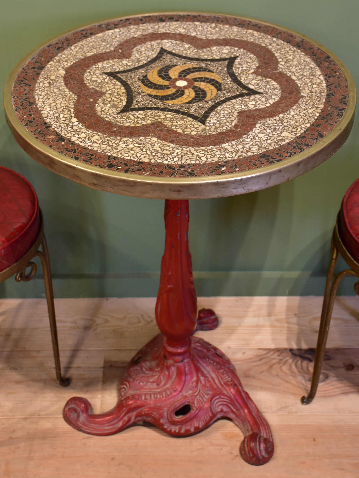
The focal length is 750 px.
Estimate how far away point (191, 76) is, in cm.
131.9
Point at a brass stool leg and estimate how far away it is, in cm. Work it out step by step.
Location: (51, 310)
Endpoints: (42, 234), (62, 386)
Span in pixels = √((62 - 42)² + (386 - 234)²) = 153 px
Actual span ≈ 31.3 cm
Distance = focal length × actual span / span in pixels = 750 × 31.3 / 153 = 153.4 cm
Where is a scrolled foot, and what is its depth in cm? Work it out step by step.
Location: (77, 412)
Endpoints: (73, 427), (81, 397)
Span in pixels = √((81 - 73)² + (427 - 397)²) = 31 px
Actual span ≈ 6.3 cm
Distance = focal length × actual span / span in pixels = 750 × 6.3 / 31 = 152.4 cm
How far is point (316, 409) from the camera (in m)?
1.575
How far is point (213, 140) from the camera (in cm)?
118.8
